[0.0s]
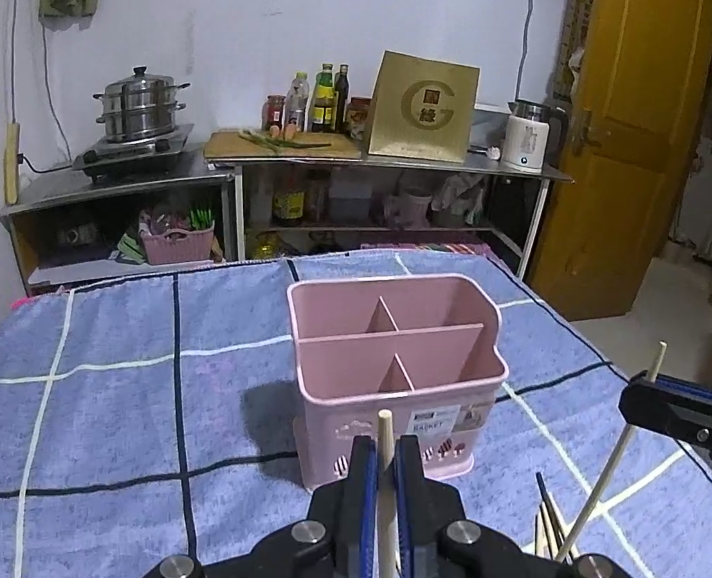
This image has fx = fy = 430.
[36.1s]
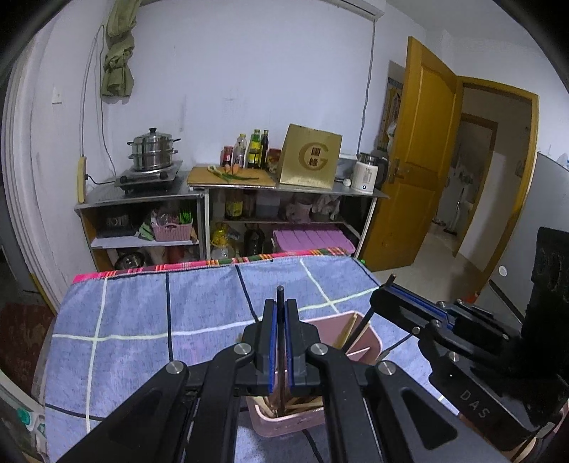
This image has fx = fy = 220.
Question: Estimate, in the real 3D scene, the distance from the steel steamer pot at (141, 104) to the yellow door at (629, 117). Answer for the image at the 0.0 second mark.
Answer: Approx. 173.3 cm.

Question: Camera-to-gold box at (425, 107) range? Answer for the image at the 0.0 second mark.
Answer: Approx. 114.1 cm.

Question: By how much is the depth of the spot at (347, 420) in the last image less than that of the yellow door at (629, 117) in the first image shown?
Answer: 130.4 cm.

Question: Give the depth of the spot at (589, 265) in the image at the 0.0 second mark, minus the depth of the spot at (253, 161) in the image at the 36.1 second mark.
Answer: 34.2 cm.

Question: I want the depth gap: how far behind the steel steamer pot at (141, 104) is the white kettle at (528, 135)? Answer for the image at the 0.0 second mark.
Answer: Approx. 18.5 cm.

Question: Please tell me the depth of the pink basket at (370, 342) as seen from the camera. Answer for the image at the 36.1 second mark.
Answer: Approx. 23.0 cm.

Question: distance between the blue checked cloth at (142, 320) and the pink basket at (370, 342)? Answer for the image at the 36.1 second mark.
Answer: Approx. 38.1 cm.

